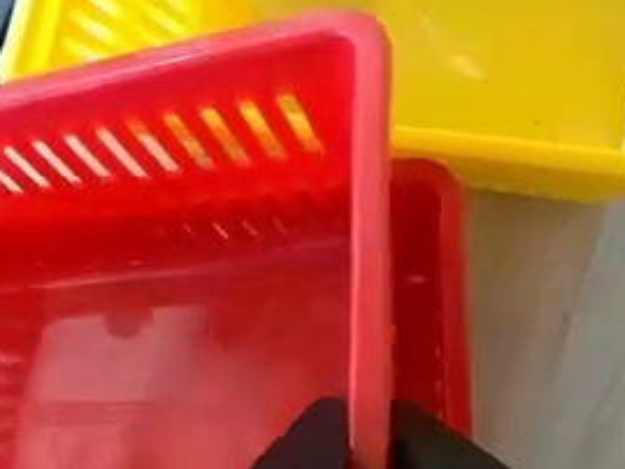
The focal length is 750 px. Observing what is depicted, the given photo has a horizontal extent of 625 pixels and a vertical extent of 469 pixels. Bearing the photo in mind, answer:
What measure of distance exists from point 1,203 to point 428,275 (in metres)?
0.09

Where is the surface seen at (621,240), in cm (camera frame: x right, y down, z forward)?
(9.6, 0.2, 23.5)

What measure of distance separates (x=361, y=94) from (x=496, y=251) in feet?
0.47

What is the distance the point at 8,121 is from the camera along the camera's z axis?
0.467 ft

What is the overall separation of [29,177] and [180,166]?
3.3 cm

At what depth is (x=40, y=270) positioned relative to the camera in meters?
0.18

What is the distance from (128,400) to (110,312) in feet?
0.07

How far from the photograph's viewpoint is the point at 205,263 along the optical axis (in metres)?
0.17

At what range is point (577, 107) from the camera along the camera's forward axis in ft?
0.79

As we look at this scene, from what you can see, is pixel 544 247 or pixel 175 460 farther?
pixel 544 247

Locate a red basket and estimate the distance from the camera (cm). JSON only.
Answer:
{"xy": [24, 344], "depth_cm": 17.9}

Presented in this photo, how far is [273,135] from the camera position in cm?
13.9

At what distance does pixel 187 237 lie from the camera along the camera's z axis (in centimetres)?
17.0

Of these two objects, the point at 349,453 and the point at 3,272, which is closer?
the point at 349,453

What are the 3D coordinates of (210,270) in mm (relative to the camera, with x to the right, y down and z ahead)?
(-23, 8, 171)

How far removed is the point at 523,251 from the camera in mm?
241

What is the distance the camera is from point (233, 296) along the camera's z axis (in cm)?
16.7
